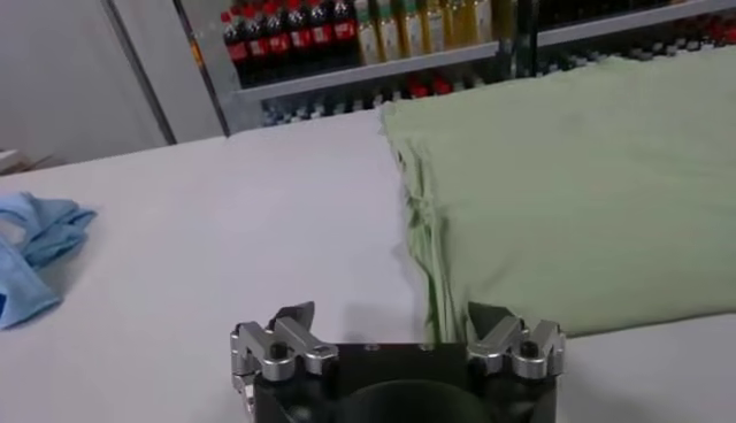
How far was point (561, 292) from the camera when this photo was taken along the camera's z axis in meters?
0.25

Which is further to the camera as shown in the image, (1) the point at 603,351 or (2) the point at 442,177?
(2) the point at 442,177

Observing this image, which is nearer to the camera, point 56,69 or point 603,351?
point 603,351

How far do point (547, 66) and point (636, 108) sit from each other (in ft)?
3.55

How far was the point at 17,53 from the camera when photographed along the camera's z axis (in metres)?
1.73

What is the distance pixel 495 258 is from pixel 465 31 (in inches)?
43.95

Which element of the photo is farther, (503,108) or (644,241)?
(503,108)

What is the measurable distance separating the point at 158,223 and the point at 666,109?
0.59m

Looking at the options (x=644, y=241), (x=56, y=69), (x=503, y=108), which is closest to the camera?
(x=644, y=241)

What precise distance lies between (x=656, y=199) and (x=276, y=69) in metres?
1.18

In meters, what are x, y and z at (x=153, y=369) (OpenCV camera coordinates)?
(-0.148, 0.105, 0.254)

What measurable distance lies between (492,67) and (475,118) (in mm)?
914

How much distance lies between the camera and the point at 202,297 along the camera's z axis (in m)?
0.31

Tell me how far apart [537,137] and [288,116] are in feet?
3.57

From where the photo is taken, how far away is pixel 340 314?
0.882 ft

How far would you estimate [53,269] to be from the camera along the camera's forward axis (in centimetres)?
37.1

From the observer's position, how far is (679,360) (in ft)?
0.67

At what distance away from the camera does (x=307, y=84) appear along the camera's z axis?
1233mm

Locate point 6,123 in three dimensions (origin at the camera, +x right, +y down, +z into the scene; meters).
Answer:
(-1.853, -0.464, 1.900)

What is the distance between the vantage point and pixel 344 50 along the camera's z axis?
48.02 inches

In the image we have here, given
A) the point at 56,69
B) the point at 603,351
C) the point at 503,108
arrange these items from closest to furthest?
the point at 603,351
the point at 503,108
the point at 56,69

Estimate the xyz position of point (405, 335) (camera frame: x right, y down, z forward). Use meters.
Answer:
(0.022, 0.078, 0.246)

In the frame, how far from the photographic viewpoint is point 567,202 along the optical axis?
325mm
